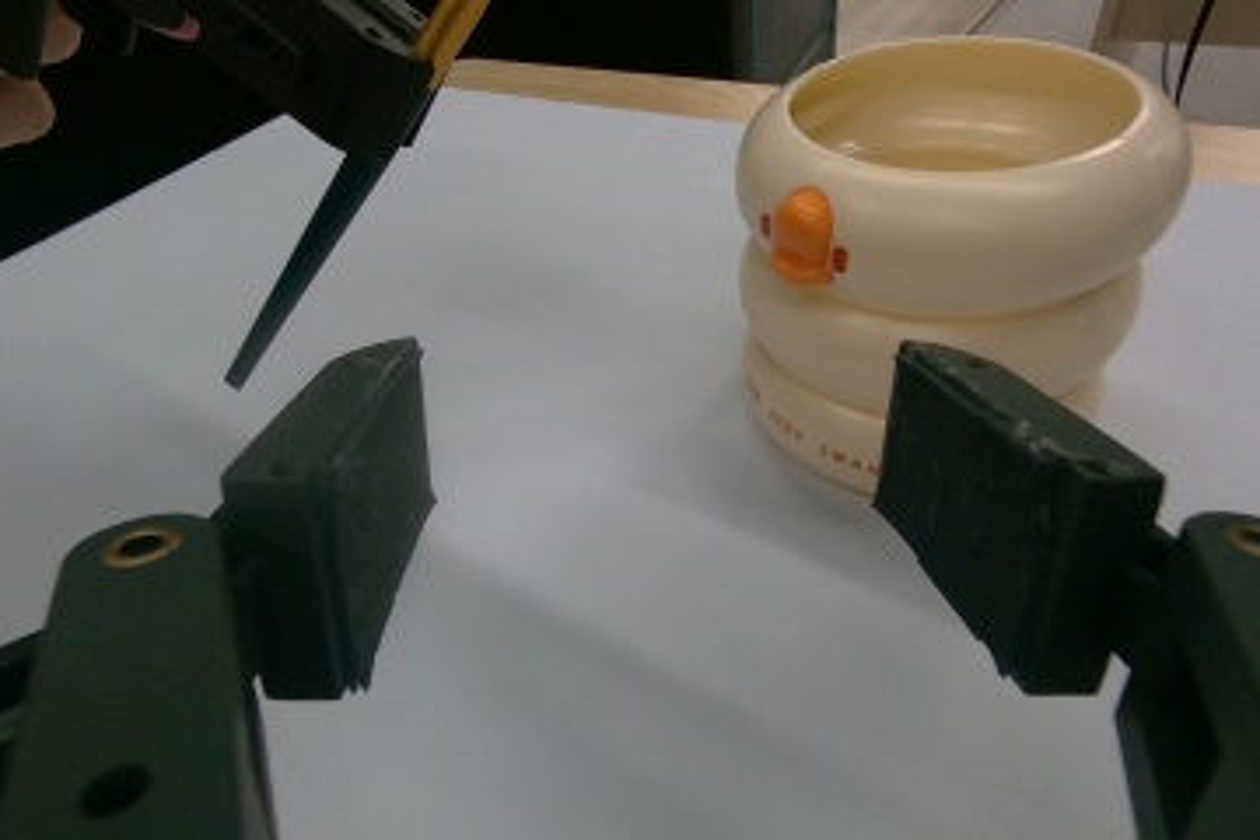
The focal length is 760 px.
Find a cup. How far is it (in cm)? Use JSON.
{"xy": [957, 246], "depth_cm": 15.6}
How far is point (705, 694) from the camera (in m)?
0.188
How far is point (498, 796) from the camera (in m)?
0.179
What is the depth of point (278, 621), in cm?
7.5
